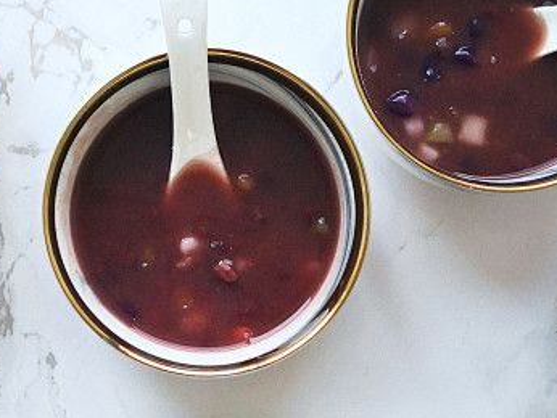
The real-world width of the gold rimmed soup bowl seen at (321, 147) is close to 11.8 cm.
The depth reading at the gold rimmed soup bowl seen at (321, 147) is 57.0 cm.
